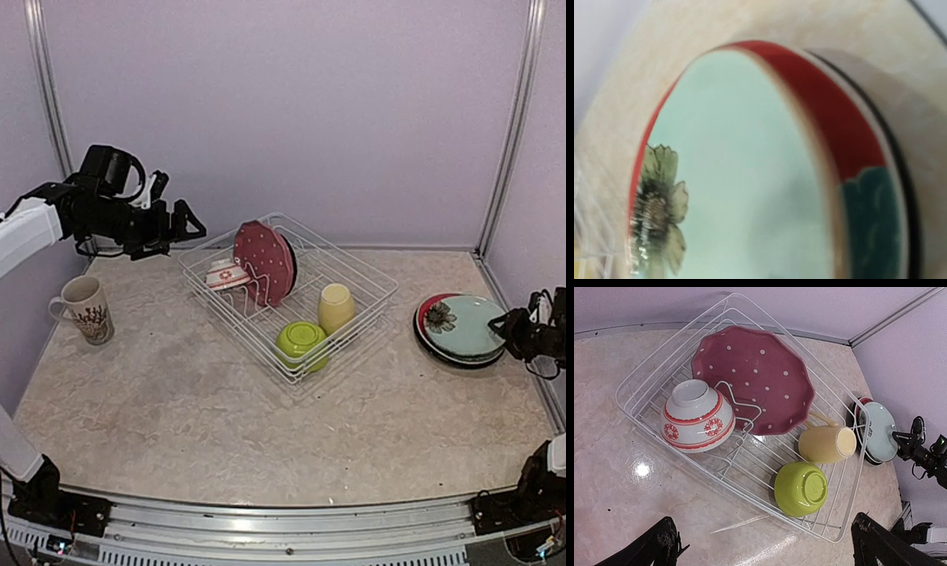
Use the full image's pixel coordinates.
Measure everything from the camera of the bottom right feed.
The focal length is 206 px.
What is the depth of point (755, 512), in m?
0.36
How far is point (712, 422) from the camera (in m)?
0.25
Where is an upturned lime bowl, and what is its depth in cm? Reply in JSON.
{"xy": [801, 489], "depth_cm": 33.7}
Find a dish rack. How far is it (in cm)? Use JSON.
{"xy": [749, 464], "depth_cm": 38.3}
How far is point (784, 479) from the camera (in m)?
0.35
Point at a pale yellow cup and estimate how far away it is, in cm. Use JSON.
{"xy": [824, 444], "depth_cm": 36.2}
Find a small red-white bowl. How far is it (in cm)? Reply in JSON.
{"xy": [697, 417], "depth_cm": 24.1}
